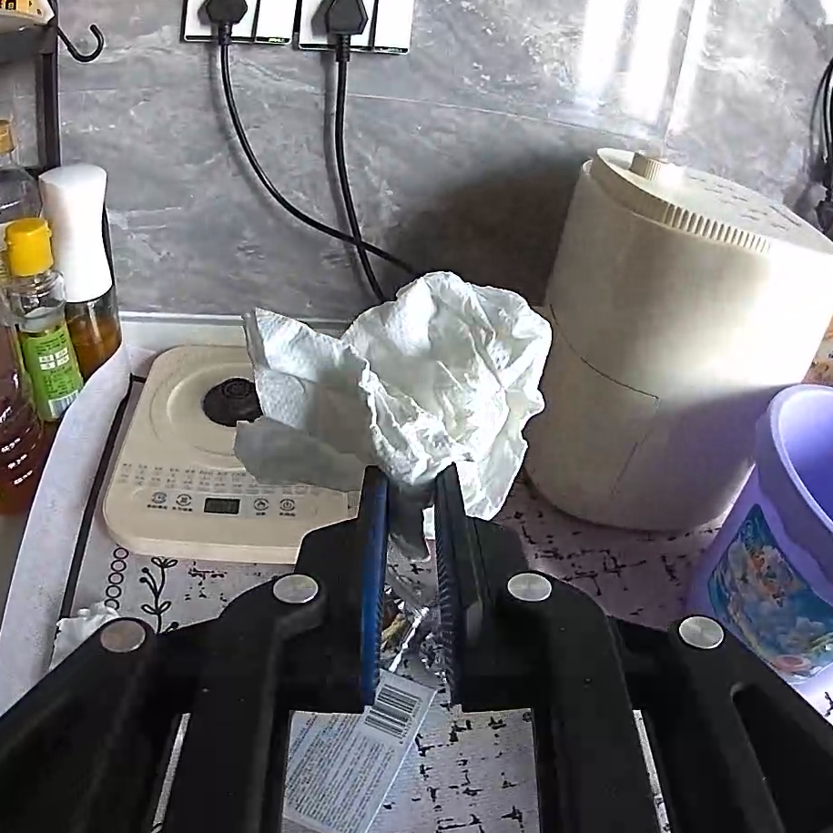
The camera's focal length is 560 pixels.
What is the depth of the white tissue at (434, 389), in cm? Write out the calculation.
Physical size ≈ 7.3 cm
Opposite edges: (251, 358), (542, 408)
Size in pixels = √((542 - 251)² + (408 - 358)²) = 295 px
Depth = focal length · physical size / size in pixels = 560 · 7.3 / 295 = 13.9 cm
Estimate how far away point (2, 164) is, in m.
0.336
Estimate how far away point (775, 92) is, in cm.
45.5
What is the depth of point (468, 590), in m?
0.077
